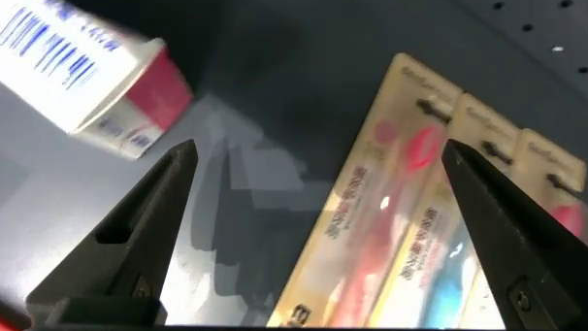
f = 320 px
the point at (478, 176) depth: 10 centimeters
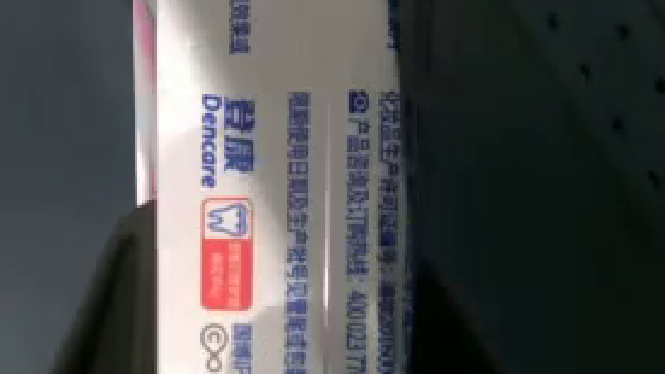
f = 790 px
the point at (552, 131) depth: 34 centimeters
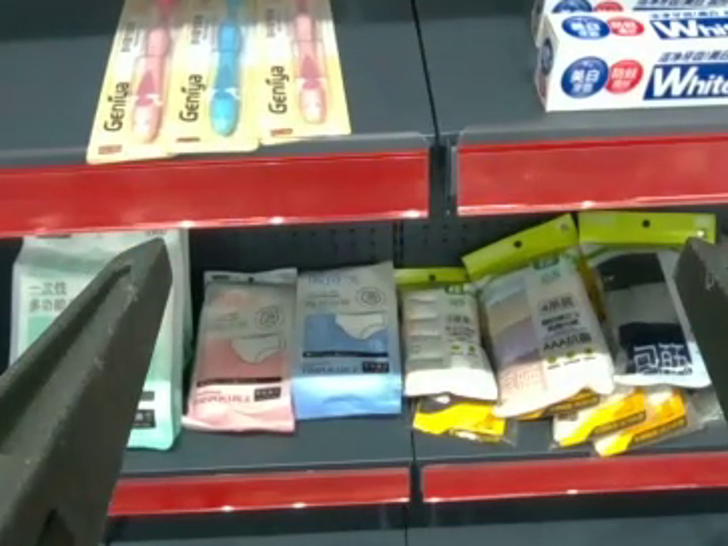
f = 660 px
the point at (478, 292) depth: 77 centimeters
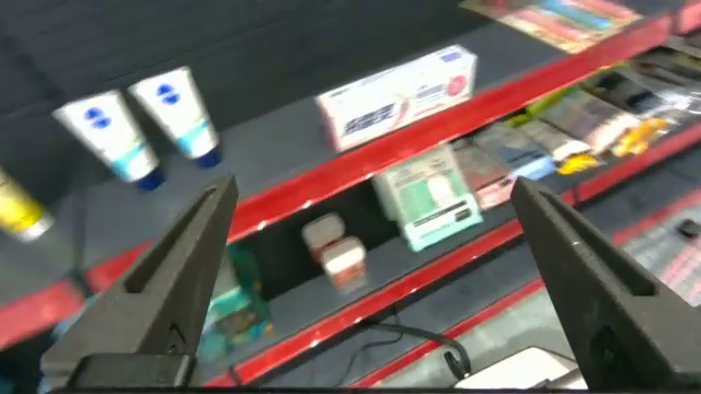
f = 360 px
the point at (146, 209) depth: 42 centimeters
